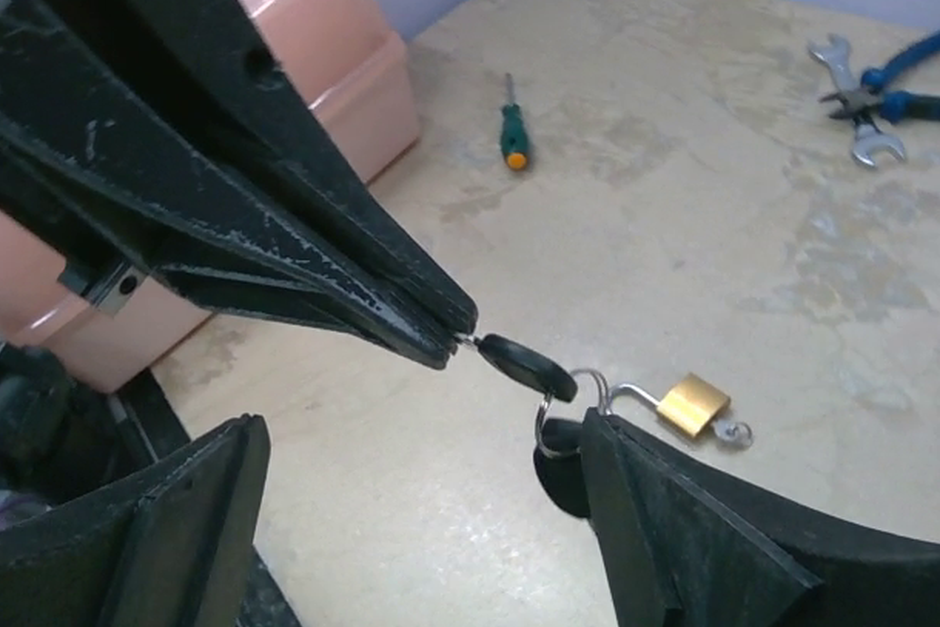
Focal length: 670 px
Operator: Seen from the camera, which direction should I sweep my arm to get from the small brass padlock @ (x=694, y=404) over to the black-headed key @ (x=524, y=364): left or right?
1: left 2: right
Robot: 1
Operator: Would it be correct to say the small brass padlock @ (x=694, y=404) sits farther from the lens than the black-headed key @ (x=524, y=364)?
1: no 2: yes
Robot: 2
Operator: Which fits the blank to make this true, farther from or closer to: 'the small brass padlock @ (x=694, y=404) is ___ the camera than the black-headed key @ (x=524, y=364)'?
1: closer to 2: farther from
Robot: 2
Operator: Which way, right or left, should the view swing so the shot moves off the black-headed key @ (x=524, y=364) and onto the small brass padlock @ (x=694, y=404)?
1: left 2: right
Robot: 2
